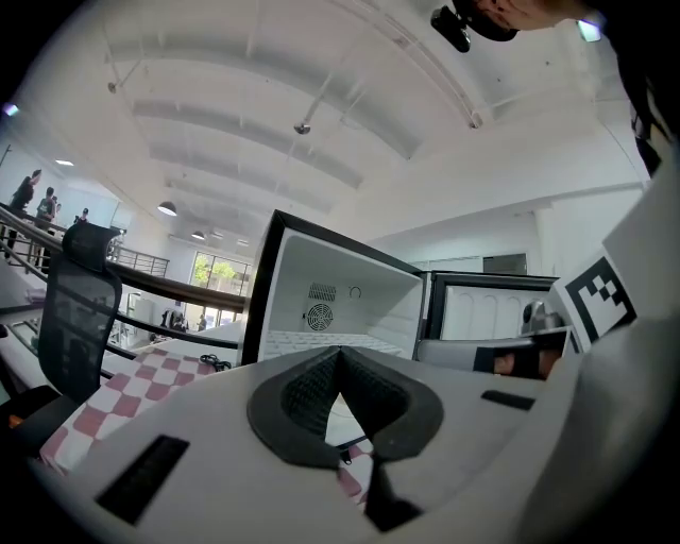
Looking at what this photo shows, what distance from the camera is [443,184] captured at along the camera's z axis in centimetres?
182.3

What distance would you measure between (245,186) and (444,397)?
16.583 feet

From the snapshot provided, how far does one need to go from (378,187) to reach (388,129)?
1.169m

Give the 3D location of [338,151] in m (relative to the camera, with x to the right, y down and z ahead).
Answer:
(-0.029, -2.362, 2.744)

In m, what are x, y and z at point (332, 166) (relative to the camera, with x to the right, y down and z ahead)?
(-0.173, -2.298, 3.160)

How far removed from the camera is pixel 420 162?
7.265 ft

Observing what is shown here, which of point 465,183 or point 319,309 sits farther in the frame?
point 465,183

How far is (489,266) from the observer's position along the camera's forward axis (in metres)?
2.626

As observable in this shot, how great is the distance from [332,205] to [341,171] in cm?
129.0

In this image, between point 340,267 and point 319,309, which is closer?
point 340,267

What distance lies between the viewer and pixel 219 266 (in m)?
4.735

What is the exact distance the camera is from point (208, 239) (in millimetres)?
4607

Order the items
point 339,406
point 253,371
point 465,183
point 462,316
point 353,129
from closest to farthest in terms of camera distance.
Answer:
1. point 253,371
2. point 462,316
3. point 339,406
4. point 465,183
5. point 353,129

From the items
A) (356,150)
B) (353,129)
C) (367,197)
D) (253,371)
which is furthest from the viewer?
(367,197)

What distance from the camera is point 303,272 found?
17.11 inches

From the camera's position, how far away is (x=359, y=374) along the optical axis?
0.084 metres

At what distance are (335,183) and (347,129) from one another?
145.4 cm

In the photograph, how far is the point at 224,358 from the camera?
52.7 centimetres

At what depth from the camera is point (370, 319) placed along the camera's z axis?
1.714 ft

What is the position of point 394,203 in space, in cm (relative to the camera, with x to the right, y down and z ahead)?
(95.8, -117.5, 260.2)

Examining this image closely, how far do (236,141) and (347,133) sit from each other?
231.3 cm

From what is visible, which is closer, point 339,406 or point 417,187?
point 339,406

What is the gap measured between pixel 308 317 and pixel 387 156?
11.134ft
